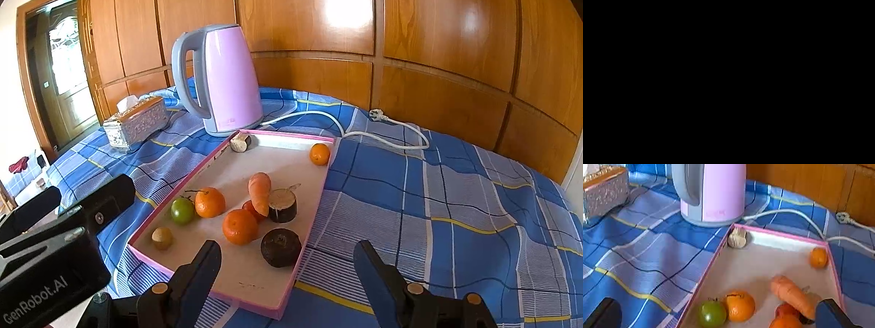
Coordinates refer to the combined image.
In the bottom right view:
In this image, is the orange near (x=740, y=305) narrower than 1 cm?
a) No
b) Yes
a

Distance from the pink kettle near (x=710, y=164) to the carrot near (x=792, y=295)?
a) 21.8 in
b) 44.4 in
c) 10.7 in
c

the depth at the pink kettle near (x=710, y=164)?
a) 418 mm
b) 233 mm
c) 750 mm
a

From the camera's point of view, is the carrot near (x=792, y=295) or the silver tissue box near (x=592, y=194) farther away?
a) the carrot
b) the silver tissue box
b

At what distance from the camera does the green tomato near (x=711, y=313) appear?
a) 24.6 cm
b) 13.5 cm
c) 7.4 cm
a

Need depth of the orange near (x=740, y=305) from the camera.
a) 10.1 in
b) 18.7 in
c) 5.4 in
a

